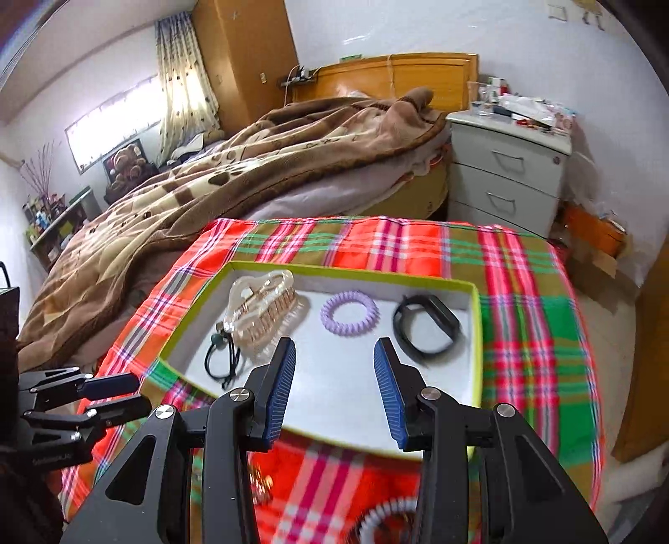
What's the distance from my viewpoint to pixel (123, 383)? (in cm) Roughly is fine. Roughly 15 cm.
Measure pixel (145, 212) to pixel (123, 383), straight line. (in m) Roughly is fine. Roughly 0.84 m.
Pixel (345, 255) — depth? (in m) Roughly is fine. Roughly 0.30 m.
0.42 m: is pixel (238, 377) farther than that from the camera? No.
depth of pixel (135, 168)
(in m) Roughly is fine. Roughly 1.52 m.
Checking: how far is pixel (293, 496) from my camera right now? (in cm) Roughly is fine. Roughly 14 cm.
